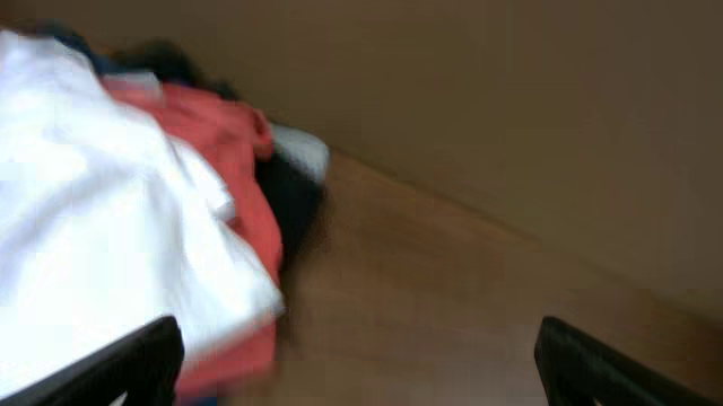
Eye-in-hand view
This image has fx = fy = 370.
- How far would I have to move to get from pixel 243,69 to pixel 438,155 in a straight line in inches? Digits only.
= 9.5
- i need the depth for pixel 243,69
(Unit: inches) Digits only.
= 15.4
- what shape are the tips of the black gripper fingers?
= tapered with rounded ends
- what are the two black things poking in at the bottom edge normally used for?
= gripping and picking things up
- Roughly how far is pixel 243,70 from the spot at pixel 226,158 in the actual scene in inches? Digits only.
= 6.1
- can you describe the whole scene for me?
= a heap of fabric sits on the left, with white cloth in front, red cloth behind it and darker pieces further back. it's on a brown, wood-like surface next to a plain brownish wall, and the right side is mostly empty. the picture is a bit blurry, and two black gripper fingers show at the bottom.
